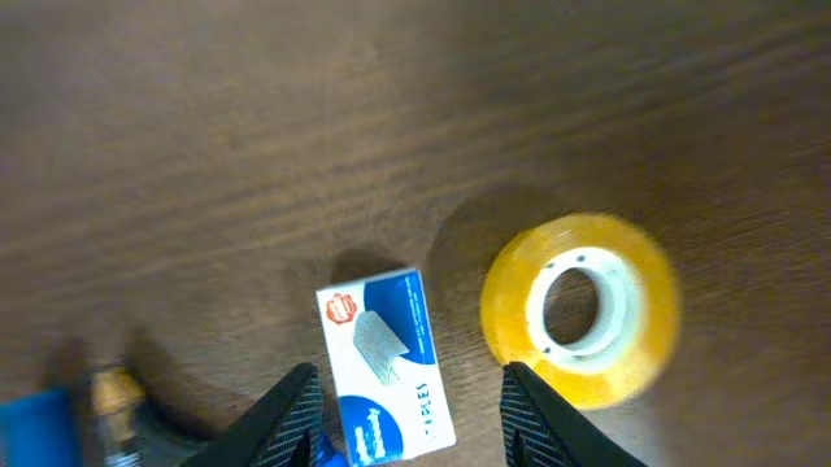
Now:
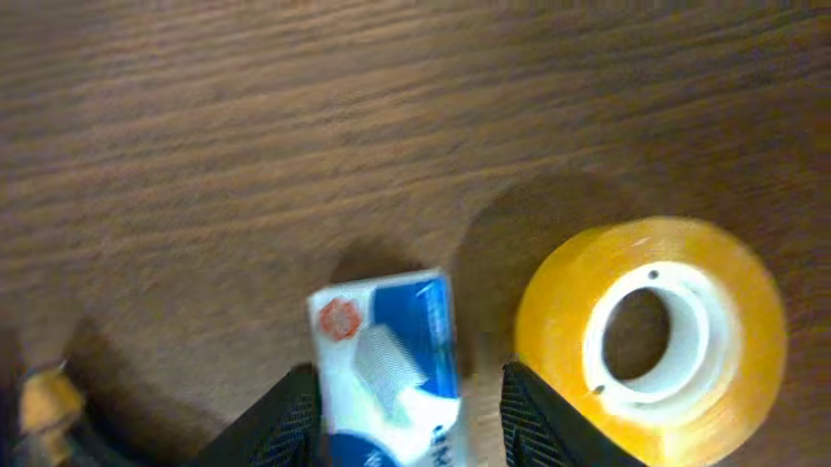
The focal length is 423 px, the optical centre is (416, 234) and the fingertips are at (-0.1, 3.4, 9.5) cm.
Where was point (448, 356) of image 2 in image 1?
[426, 332]
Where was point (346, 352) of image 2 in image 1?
[347, 333]
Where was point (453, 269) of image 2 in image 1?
[427, 265]
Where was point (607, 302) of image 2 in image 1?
[544, 282]
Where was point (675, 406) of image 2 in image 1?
[606, 356]
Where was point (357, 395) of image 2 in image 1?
[358, 364]
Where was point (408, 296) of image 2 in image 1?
[390, 288]
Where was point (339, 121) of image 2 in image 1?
[331, 156]
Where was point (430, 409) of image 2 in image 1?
[415, 371]
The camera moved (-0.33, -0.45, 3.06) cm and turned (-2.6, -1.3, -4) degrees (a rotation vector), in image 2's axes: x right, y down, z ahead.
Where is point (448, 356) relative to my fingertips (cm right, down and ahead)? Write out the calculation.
In image 1: (426, 332)
Lens distortion: small
Corrected for the turn = (426, 332) rotated by (2.6, 1.3, 4) degrees = (429, 313)
Disparity in y = 313 - 356 = -43 px
Pixels from centre = 313 - 234 = 79 px
Depth = (focal length × move down - pixels from centre × move ahead) / disparity = (423 × (-0.45) - 79 × 3.06) / (-43) = (-190.35 - 241.74) / (-43) = -432.09 / (-43) = 10.0 cm
Right of the camera = (x - centre x) × depth / focal length = (448 - 416) × 10.0 / 423 = 0.8 cm
Down from the camera = (y - centre y) × depth / focal length = (356 - 234) × 10.0 / 423 = 2.9 cm
Offset = (right, down, depth) - fingertips = (0.8, 2.9, 10.0) - (-0.1, 3.4, 9.5) = (0.9, -0.5, 0.5) cm
Between the fingers? maybe
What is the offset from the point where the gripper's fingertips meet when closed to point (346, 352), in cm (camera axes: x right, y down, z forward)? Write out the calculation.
In image 1: (347, 333)
Lens distortion: small
Corrected for the turn = (347, 333) rotated by (2.6, 1.3, 4) degrees = (351, 308)
Disparity in y = 308 - 352 = -44 px
Pixels from centre = 308 - 234 = 74 px
Depth = (focal length × move down - pixels from centre × move ahead) / disparity = (423 × (-0.45) - 74 × 3.06) / (-44) = (-190.35 - 226.44) / (-44) = -416.79 / (-44) = 9.5 cm
Right of the camera = (x - centre x) × depth / focal length = (346 - 416) × 9.5 / 423 = -1.6 cm
Down from the camera = (y - centre y) × depth / focal length = (352 - 234) × 9.5 / 423 = 2.7 cm
Offset = (right, down, depth) - fingertips = (-1.6, 2.7, 9.5) - (-0.1, 3.4, 9.5) = (-1.5, -0.7, 0.0) cm
Between the fingers? yes
